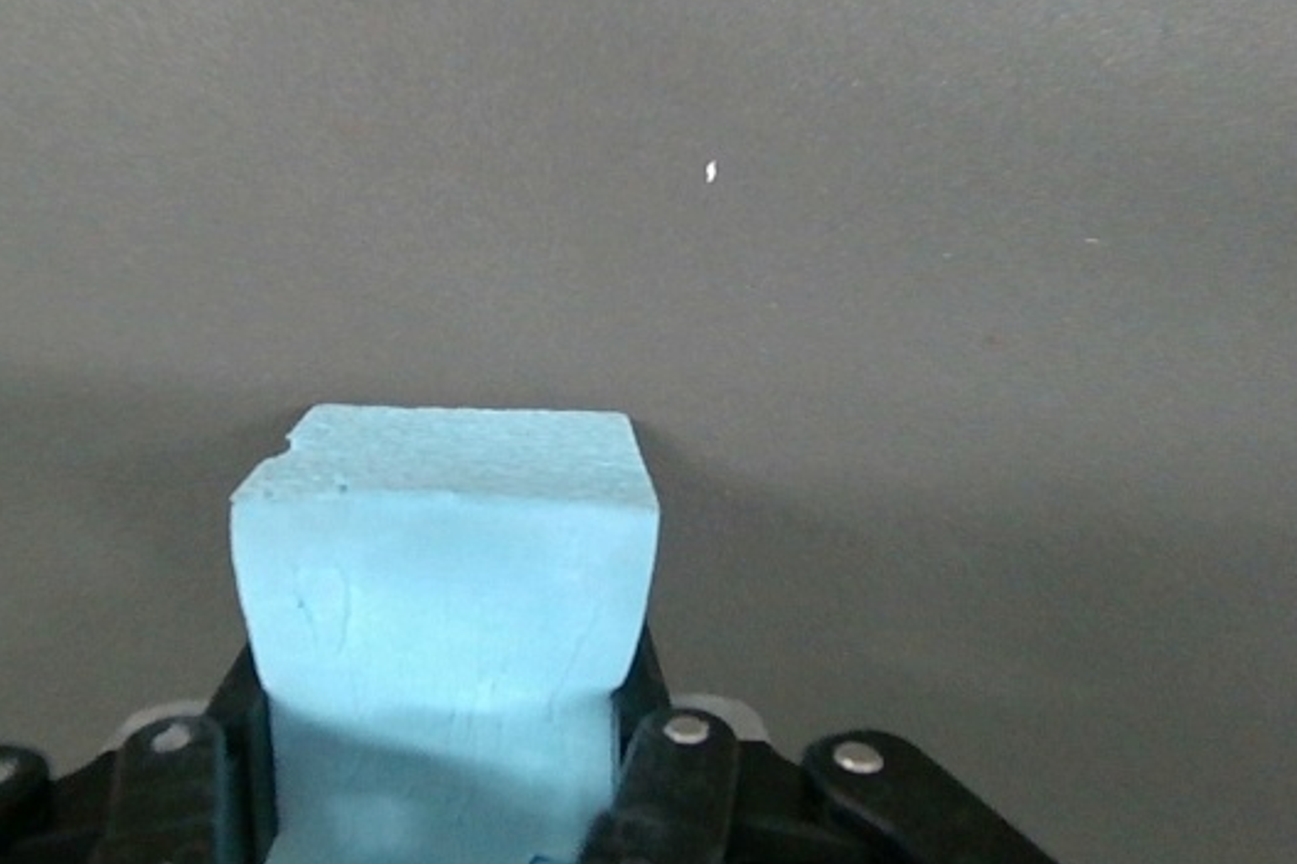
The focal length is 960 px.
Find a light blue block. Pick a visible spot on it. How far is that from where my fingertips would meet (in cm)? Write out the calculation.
Where the fingertips would meet: at (457, 693), depth: about 16.4 cm
Light blue block: at (446, 562), depth: about 12.2 cm
Ahead = object depth - fingertip depth = 12.2 - 16.4 = -4.2 cm
Right of the fingertips: about 0.1 cm
Down from the fingertips: about -3.3 cm
Distance = sqrt(ahead^2 + right^2 + down^2) = sqrt((-4.2)^2 + 0.1^2 + (-3.3)^2) = 5.3 cm
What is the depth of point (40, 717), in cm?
19.7
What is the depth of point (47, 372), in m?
0.187
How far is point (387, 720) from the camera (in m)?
0.125
